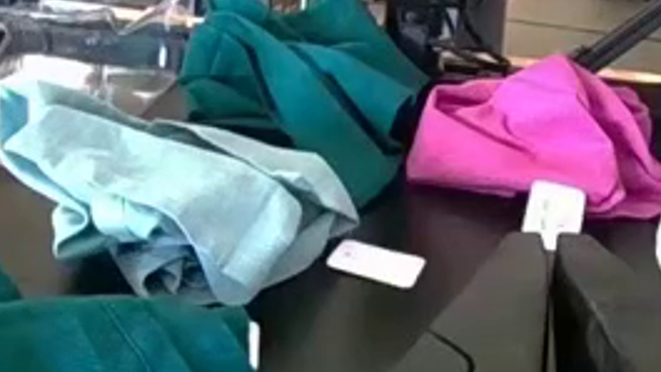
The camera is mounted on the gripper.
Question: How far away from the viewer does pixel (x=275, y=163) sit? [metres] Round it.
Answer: 0.46 m

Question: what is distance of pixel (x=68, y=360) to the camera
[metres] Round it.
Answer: 0.29 m

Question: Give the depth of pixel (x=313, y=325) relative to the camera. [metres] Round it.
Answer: 0.41 m

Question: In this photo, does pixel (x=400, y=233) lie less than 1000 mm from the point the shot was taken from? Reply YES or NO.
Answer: YES

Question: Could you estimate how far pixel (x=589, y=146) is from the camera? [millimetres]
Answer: 541 mm

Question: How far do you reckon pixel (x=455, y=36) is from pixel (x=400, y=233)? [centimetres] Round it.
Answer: 31 cm

